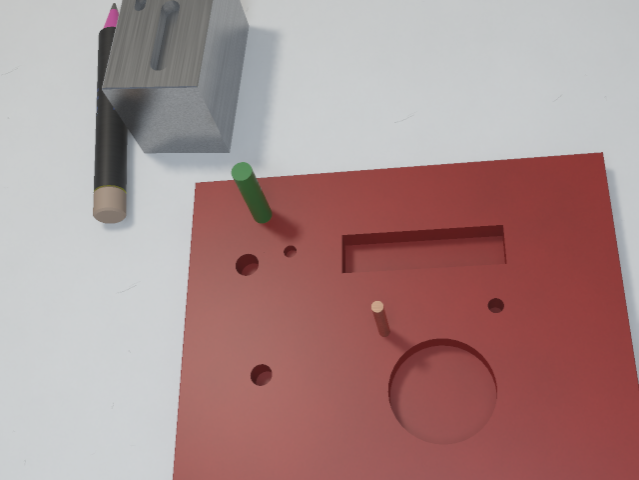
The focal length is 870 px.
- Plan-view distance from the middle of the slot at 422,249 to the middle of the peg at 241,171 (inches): 2.9 inches
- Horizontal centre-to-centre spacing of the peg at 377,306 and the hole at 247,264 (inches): 2.7 inches
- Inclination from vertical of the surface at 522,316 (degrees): 90 deg
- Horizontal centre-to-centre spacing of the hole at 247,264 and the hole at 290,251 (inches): 0.8 inches
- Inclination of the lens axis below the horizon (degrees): 63 deg
